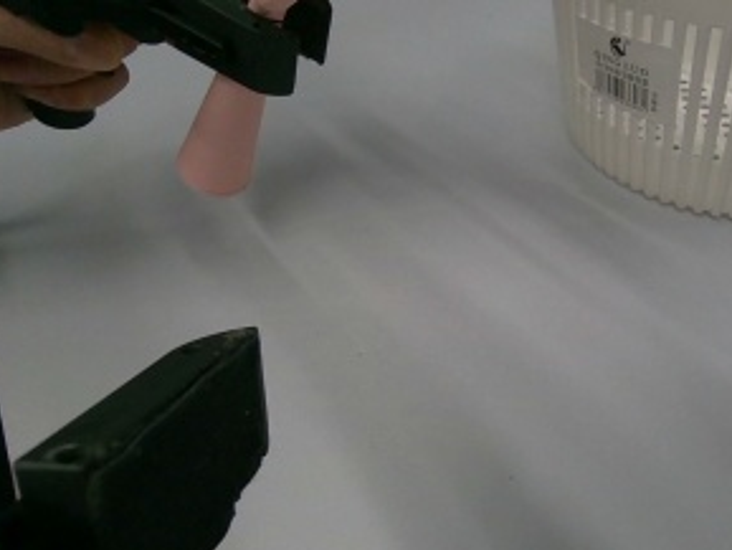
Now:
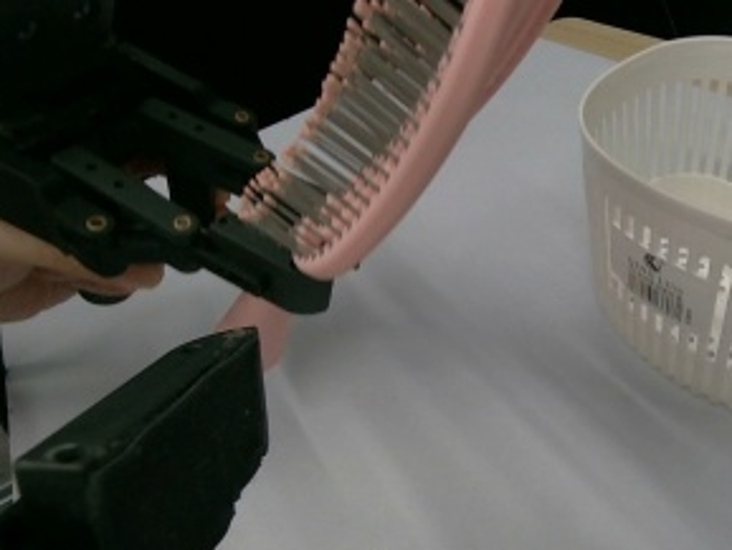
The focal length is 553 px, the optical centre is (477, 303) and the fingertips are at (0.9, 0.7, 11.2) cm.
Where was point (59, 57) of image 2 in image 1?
out of view
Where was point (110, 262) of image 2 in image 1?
[65, 15]
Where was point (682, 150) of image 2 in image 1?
out of view
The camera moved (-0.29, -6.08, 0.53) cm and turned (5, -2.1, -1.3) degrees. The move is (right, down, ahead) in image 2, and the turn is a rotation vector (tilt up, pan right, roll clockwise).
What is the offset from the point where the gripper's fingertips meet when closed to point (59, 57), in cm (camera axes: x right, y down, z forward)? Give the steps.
In image 1: out of view, so can't triangulate
Depth: about 17.2 cm
Right of the camera: about -13.2 cm
Down from the camera: about -7.8 cm
Offset = (right, down, depth) - fingertips = (-13.2, -7.8, 17.2) - (0.9, 0.7, 11.2) = (-14.1, -8.5, 6.0) cm
If I closed now, would that point be between the fingertips? no
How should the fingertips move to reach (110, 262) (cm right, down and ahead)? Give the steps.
In image 1: (65, 15)
Lens distortion: small
With the camera's turn undone = (65, 15) rotated by (-5, 2.1, 1.3) degrees = (117, 72)
Parallax in y = 72 - 262 = -190 px
Pixels from centre = 72 - 303 = -231 px
Depth = (focal length * move down - pixels from centre * move ahead) / parallax = (553 * (-6.08) - (-231) * 0.53) / (-190) = (-3362.24 - (-122.43)) / (-190) = -3239.81 / (-190) = 17.1 cm
Right of the camera: about -11.5 cm
Down from the camera: about -1.3 cm
Offset = (right, down, depth) - fingertips = (-11.5, -1.3, 17.1) - (0.9, 0.7, 11.2) = (-12.4, -2.0, 5.9) cm
If I closed now, would that point be between the fingertips? no
